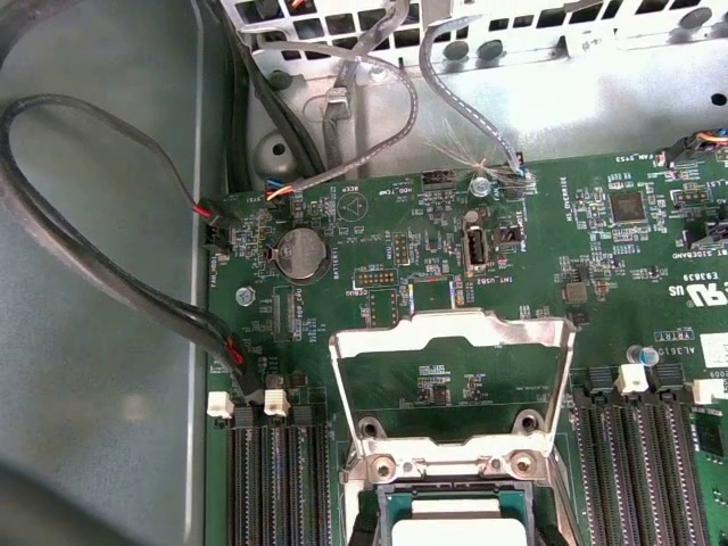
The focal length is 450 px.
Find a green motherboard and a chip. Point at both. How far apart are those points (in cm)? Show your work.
Green motherboard: at (607, 243), depth ≈ 16.3 cm
Chip: at (628, 207), depth ≈ 16.5 cm
Difference in the image plane ≈ 1.6 cm
Depth difference = 16.5 - 16.3 = 0.2 cm
Straight-line distance = √(difference in the image plane² + depth difference²) = √(1.6² + 0.2²) = 1.6 cm
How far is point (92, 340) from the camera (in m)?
0.120
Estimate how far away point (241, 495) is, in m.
0.161
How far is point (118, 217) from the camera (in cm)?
13.4
